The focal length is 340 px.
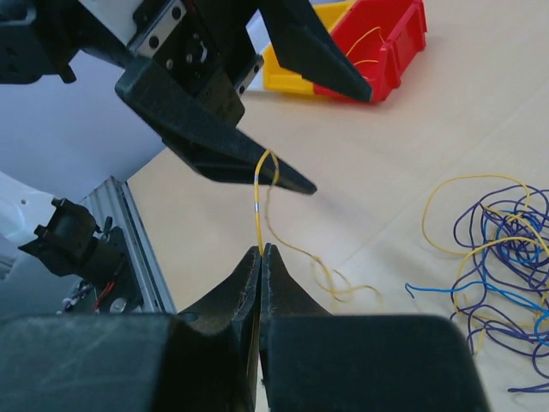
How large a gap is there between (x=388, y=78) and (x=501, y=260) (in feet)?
1.001

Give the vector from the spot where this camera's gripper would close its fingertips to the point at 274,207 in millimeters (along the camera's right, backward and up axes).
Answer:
(3, -331, 21)

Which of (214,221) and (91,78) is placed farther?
(91,78)

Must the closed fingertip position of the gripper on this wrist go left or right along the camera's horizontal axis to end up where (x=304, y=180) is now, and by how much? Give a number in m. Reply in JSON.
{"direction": "right", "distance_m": 0.023}

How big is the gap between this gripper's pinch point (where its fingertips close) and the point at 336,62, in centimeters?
13.4

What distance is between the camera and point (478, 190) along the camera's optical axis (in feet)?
1.184

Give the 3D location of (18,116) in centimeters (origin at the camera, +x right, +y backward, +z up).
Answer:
(-48.4, -62.9, 17.3)

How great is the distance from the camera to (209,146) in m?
0.188

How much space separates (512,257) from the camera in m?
0.306

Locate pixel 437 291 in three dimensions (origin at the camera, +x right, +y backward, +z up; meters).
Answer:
(0.153, -0.319, -0.079)

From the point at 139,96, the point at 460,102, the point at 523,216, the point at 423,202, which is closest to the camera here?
the point at 139,96

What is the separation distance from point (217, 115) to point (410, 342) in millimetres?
224

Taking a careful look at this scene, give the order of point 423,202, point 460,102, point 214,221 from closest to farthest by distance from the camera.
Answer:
point 423,202
point 460,102
point 214,221

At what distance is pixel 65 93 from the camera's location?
0.645m

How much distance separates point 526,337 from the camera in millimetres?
268

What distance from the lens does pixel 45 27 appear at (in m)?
0.205

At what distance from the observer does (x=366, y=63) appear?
577 millimetres

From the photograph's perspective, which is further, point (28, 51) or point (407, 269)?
point (407, 269)

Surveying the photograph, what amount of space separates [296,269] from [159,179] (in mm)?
382

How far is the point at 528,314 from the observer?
276 millimetres

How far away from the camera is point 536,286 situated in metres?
0.285

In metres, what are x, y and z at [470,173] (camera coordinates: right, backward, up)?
(0.218, -0.377, 0.039)

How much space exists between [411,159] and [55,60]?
0.378 meters

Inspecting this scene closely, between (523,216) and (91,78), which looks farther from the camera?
(91,78)

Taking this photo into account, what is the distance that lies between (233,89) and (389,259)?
23.8cm

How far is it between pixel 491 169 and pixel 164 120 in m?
0.353

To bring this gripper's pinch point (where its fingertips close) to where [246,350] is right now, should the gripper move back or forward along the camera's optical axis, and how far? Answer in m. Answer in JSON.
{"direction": "back", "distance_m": 0.103}
